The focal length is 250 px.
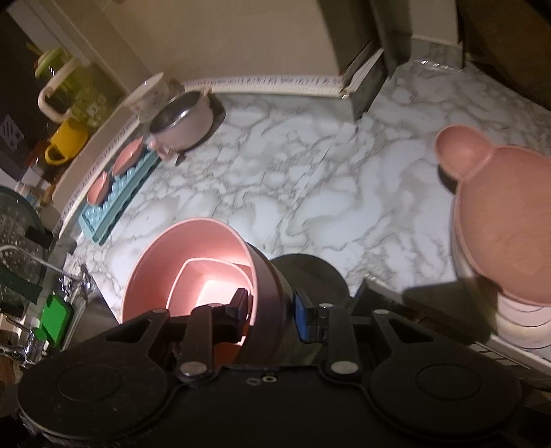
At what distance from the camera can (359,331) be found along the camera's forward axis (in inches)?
3.31

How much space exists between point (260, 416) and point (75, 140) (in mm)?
640

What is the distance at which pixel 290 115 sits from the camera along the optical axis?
0.391 m

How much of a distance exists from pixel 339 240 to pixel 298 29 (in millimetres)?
264

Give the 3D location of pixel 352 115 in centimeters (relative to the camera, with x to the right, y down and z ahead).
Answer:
(11.5, -16.4, 31.6)

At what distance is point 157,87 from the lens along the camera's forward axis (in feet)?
1.401

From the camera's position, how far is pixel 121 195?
44.2cm

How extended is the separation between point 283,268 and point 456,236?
179 mm

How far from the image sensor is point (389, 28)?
12.24 inches

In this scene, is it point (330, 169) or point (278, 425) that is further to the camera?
point (330, 169)

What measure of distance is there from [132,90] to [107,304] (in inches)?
19.21

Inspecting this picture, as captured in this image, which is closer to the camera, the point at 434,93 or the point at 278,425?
the point at 278,425

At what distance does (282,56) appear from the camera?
0.980 feet

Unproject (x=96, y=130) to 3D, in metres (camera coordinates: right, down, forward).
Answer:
(-0.411, -0.246, 0.471)

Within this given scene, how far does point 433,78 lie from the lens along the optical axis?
12.73 inches

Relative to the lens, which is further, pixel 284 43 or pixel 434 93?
pixel 434 93

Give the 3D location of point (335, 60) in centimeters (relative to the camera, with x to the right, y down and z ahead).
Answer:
(8.3, -21.8, 26.3)

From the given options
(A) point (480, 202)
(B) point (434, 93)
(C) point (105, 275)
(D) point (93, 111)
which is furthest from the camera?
(D) point (93, 111)

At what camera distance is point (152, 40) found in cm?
37.5

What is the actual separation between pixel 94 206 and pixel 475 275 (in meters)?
0.666

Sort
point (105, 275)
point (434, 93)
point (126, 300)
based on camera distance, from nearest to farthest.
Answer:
point (126, 300) → point (434, 93) → point (105, 275)

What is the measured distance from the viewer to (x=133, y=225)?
423 millimetres

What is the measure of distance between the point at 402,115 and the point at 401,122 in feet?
0.057
